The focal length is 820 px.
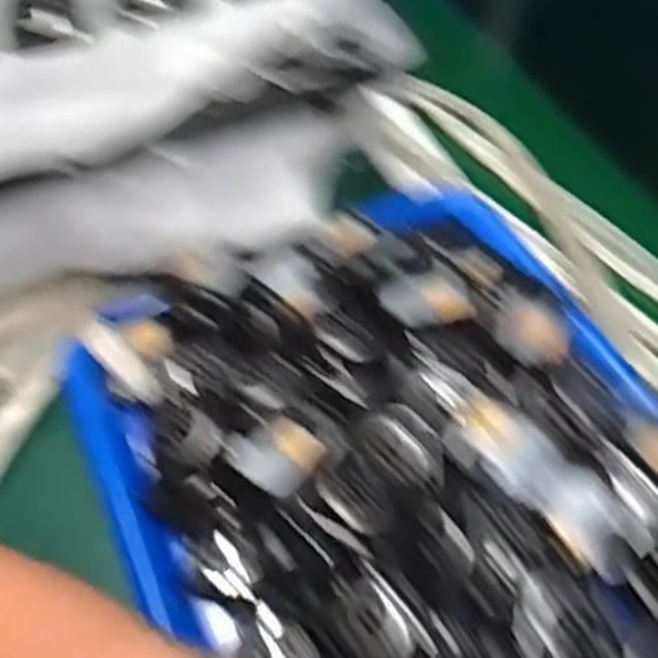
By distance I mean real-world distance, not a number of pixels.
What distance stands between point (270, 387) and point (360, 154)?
13.0cm

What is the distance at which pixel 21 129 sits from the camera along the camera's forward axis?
1.136 feet

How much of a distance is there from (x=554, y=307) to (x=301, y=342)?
0.414 feet

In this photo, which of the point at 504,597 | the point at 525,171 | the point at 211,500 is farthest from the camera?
the point at 525,171

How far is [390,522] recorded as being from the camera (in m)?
0.336

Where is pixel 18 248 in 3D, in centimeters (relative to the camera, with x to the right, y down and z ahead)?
(-15.0, -3.9, 38.2)

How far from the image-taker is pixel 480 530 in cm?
33.4

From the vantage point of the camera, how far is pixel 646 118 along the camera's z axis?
975mm

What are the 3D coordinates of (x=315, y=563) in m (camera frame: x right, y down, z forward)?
(-0.006, 0.094, 0.341)

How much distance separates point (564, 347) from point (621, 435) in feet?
0.164

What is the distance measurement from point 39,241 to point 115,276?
0.184 feet

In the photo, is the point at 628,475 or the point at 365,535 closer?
the point at 365,535

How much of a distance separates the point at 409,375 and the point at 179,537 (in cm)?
12.8

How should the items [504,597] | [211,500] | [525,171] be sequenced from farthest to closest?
[525,171] → [211,500] → [504,597]

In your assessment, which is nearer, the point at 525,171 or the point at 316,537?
the point at 316,537

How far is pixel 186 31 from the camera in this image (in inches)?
14.12

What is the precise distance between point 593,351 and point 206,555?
205 millimetres

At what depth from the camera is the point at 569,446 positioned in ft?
1.208

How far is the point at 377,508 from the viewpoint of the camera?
33.9cm

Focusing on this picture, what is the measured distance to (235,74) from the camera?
1.191 feet

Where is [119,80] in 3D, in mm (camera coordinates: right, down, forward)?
(-95, -112, 355)

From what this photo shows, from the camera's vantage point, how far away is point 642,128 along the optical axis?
3.231 ft

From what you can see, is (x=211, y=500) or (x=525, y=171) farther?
(x=525, y=171)
